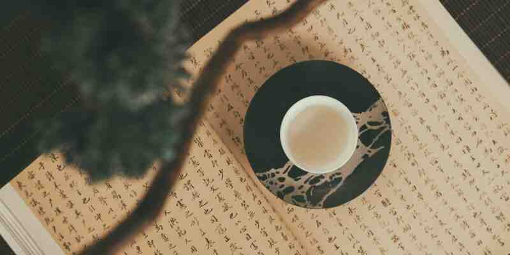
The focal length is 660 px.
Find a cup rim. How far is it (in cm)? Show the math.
Position in the image: (318, 102)
Edge pixels: (286, 111), (354, 151)
Apparent span = √((354 − 286)² + (151 − 111)²) = 79 px
Real span ≈ 6.5 cm
Distance = focal length × real span / apparent span = 660 × 6.5 / 79 = 54.3 cm
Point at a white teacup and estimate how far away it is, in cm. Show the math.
Position in the image: (319, 134)
Edge pixels: (292, 105), (344, 163)
Apparent span = √((344 − 292)² + (163 − 105)²) = 78 px
Real span ≈ 6.5 cm
Distance = focal length × real span / apparent span = 660 × 6.5 / 78 = 55.0 cm
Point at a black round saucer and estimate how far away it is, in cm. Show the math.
Position in the image: (273, 151)
Edge pixels: (296, 63), (337, 204)
Apparent span = √((337 − 296)² + (204 − 63)²) = 147 px
Real span ≈ 12.5 cm
Distance = focal length × real span / apparent span = 660 × 12.5 / 147 = 56.1 cm
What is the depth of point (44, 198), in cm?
58.0
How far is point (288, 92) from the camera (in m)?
0.567
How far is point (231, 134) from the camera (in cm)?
58.5
